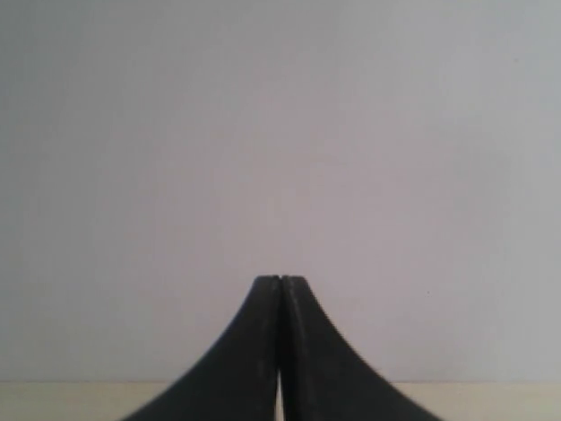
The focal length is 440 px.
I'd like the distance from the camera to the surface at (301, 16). It's 54.6 cm away.
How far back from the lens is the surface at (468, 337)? The camera is 73.3 cm from the surface at (468, 337).
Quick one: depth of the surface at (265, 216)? It's 62.2 cm away.
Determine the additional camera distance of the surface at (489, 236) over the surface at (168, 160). The surface at (489, 236) is 10.1 cm farther back.
